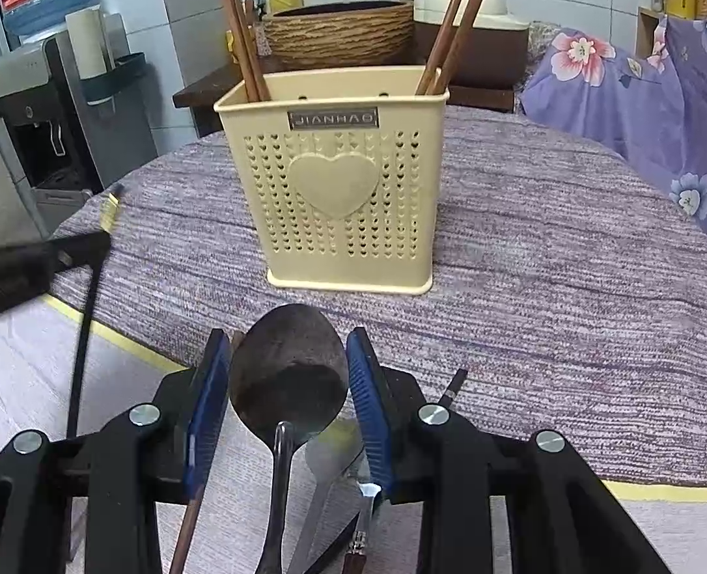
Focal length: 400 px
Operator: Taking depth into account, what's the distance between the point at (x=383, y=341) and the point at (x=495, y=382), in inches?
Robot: Roughly 3.3in in a straight line.
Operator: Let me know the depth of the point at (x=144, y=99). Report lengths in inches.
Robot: 36.7in.
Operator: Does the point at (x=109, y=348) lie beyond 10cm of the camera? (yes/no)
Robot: yes
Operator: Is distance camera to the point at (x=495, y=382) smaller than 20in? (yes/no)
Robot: yes
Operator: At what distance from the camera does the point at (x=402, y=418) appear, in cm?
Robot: About 8.3cm.
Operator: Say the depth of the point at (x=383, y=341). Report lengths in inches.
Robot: The point at (x=383, y=341) sits about 11.1in away.
